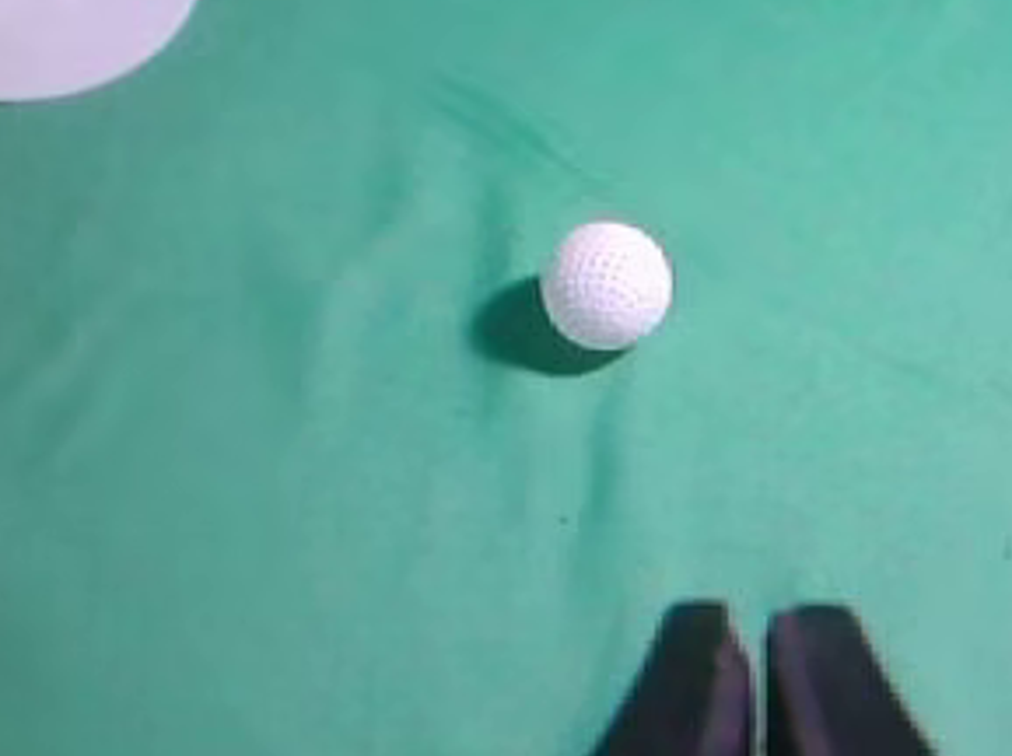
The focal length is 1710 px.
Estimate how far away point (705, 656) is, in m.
0.10
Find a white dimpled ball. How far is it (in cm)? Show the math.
Position in the image: (604, 288)
Opposite edges: (571, 341), (643, 234)
Span in the image = sqrt((643 - 571)^2 + (341 - 234)^2) = 129 px
Physical span ≈ 4.0 cm
Depth = focal length * physical span / span in the image = 1710 * 4.0 / 129 = 53.0 cm
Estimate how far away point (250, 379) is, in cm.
54.2
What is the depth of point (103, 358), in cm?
55.0
